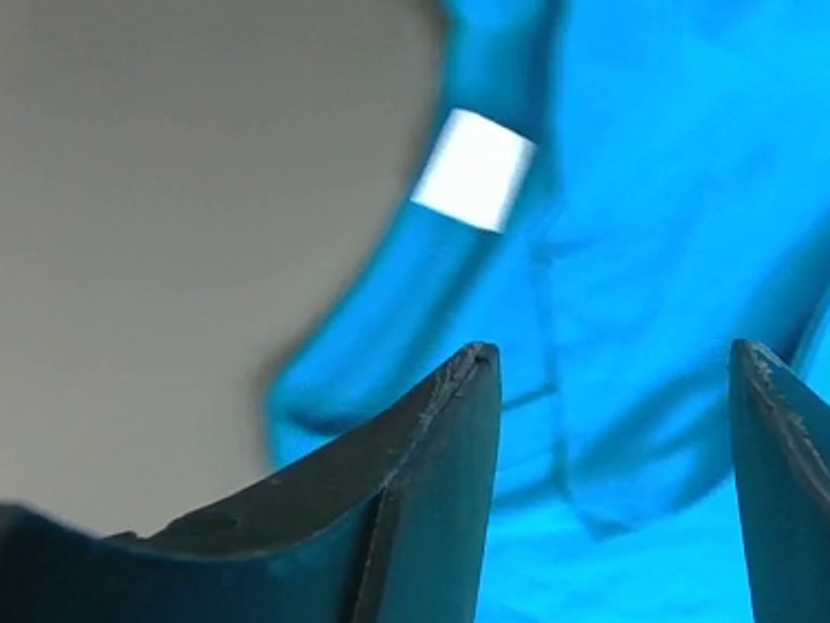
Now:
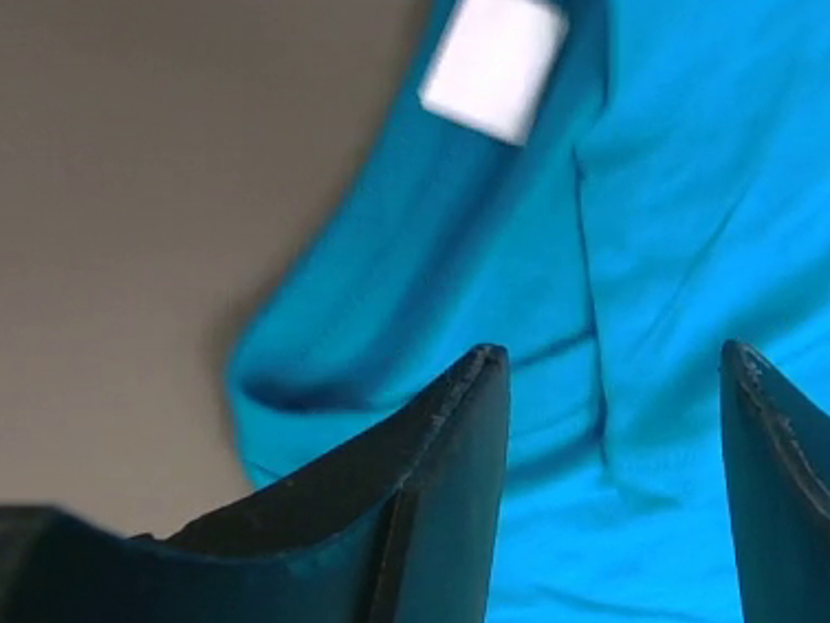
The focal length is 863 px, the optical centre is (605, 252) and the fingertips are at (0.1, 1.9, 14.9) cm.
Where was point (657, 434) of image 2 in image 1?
[609, 474]
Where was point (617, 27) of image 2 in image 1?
[560, 145]
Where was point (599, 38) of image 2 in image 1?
[549, 155]
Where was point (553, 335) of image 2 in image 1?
[523, 388]
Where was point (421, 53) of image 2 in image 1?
[418, 169]
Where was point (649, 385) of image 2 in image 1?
[601, 431]
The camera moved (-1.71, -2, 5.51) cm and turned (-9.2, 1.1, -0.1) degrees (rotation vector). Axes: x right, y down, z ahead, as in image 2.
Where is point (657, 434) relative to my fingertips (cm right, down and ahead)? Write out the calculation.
Match in image 1: (609, 474)
Lens distortion: small
With the camera's turn undone = (609, 474) rotated by (9.2, -1.1, 0.1) degrees = (592, 331)
Parallax in y = 331 − 434 = -103 px
Pixels from centre = 331 − 252 = 79 px
Depth = (focal length × move down − pixels from centre × move ahead) ÷ parallax = (863 × (-2) − 79 × 5.51) ÷ (-103) = (-1726 − 435.29) ÷ (-103) = -2161.29 ÷ (-103) = 21.0 cm
Right of the camera = (x − centre x) × depth ÷ focal length = (657 − 605) × 21.0 ÷ 863 = 1.3 cm
Down from the camera = (y − centre y) × depth ÷ focal length = (434 − 252) × 21.0 ÷ 863 = 4.4 cm
Offset = (right, down, depth) − fingertips = (1.3, 4.4, 21.0) − (0.1, 1.9, 14.9) = (1.2, 2.5, 6.1) cm
Between the fingers? no
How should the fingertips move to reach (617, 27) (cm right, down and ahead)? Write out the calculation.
Match in image 1: (560, 145)
Lens distortion: small
With the camera's turn undone = (560, 145) rotated by (9.2, -1.1, 0.1) degrees = (542, 0)
Parallax in x = 542 − 617 = -75 px
Pixels from centre = 542 − 605 = -63 px
Depth = (focal length × move right − pixels from centre × move ahead) ÷ parallax = (863 × (-1.71) − (-63) × 5.51) ÷ (-75) = (-1475.73 − (-347.13)) ÷ (-75) = -1128.6 ÷ (-75) = 15.0 cm
Right of the camera = (x − centre x) × depth ÷ focal length = (617 − 605) × 15.0 ÷ 863 = 0.2 cm
Down from the camera = (y − centre y) × depth ÷ focal length = (27 − 252) × 15.0 ÷ 863 = -3.9 cm
Offset = (right, down, depth) − fingertips = (0.2, -3.9, 15.0) − (0.1, 1.9, 14.9) = (0.1, -5.8, 0.1) cm
Between the fingers? no
